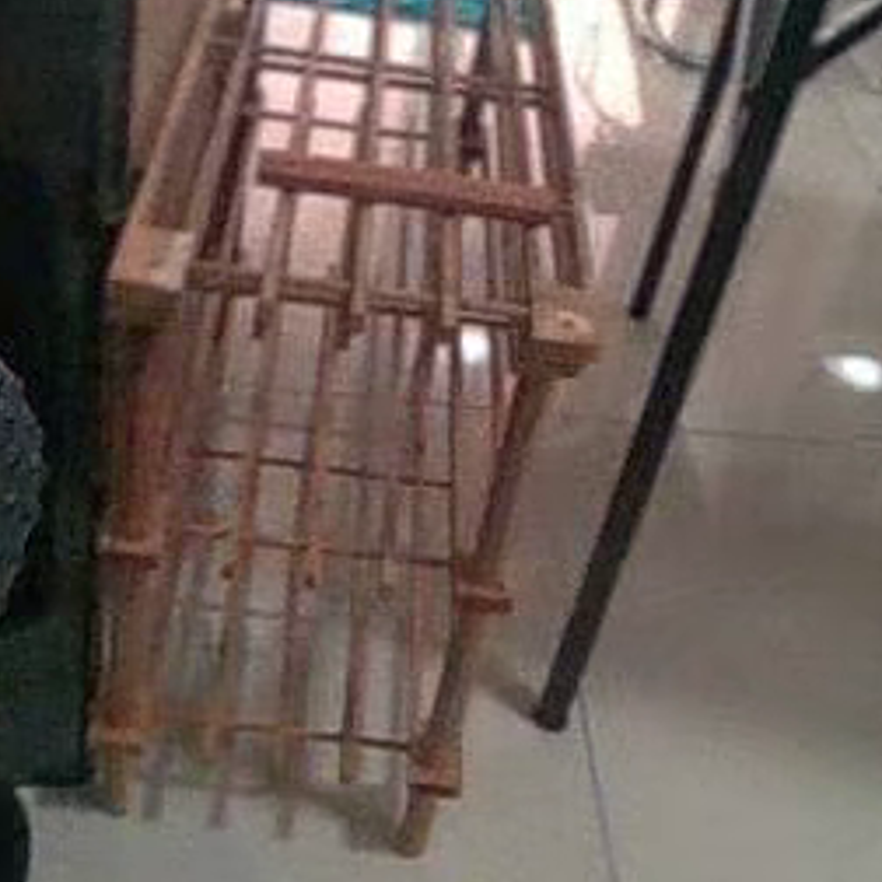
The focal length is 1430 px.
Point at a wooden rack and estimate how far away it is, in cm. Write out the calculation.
Position in the image: (344, 281)
Edge pixels: (113, 334), (545, 401)
Apparent size = √((545 − 113)² + (401 − 334)²) = 437 px
True size ≈ 22.3 cm
Distance from the camera = focal length × true size ÷ apparent size = 1430 × 22.3 ÷ 437 = 73.0 cm
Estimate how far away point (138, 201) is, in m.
0.739
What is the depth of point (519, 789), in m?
1.015
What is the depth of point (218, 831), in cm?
95.1
